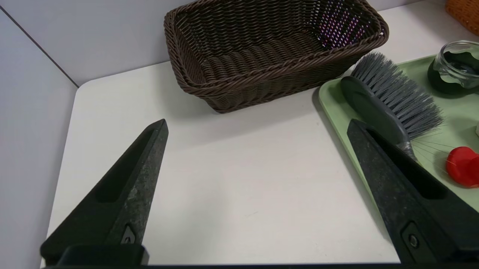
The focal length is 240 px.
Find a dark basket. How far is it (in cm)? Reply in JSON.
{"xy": [269, 49], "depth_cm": 46.0}
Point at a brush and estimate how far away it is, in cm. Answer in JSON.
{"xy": [393, 97], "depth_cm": 32.3}
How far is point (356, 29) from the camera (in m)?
0.37
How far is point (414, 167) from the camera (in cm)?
8.5
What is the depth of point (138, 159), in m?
0.09
